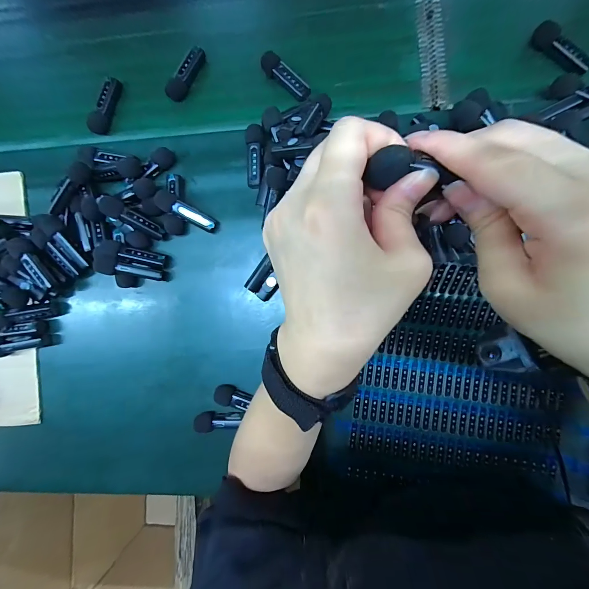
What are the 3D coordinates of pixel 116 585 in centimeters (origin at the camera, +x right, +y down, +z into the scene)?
(-38.7, 63.2, 65.2)

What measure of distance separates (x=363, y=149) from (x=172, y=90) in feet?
1.070

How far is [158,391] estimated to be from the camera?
0.342 meters

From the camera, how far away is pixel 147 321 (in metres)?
0.344

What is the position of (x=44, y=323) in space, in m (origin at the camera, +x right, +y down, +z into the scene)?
(-0.291, 0.033, 0.350)

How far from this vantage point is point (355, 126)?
11.7cm

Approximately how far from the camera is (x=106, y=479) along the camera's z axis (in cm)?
34.6

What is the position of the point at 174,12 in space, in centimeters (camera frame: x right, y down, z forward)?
(-35.9, -84.6, 90.0)

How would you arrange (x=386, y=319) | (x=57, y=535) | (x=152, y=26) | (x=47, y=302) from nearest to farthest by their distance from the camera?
1. (x=386, y=319)
2. (x=47, y=302)
3. (x=57, y=535)
4. (x=152, y=26)

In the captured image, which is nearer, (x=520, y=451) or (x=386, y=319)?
(x=386, y=319)

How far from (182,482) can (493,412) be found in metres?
0.334

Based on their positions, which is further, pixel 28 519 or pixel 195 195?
pixel 28 519

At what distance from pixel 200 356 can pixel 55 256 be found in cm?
19.4

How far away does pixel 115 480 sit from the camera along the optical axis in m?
0.342

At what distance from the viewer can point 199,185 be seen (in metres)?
0.337

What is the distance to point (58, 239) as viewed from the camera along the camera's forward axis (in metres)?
0.323

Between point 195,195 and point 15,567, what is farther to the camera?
point 15,567

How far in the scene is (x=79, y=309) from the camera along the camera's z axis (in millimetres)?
355

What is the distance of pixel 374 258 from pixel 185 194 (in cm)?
28.0

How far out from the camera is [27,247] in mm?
326

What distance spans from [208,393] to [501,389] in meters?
0.309

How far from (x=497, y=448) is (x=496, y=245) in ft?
0.927

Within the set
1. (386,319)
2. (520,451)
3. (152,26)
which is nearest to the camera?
(386,319)
